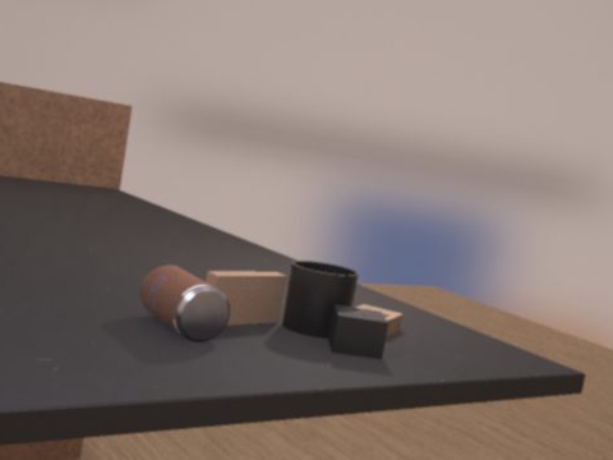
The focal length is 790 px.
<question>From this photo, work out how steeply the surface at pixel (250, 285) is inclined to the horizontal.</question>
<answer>about 90 deg</answer>
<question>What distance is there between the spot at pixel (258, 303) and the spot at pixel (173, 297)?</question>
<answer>about 0.158 meters</answer>
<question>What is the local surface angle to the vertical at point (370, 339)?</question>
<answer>about 0 deg</answer>
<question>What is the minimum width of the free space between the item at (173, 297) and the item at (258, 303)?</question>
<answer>about 0.007 meters</answer>
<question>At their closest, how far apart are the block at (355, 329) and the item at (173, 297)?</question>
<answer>about 0.130 meters</answer>
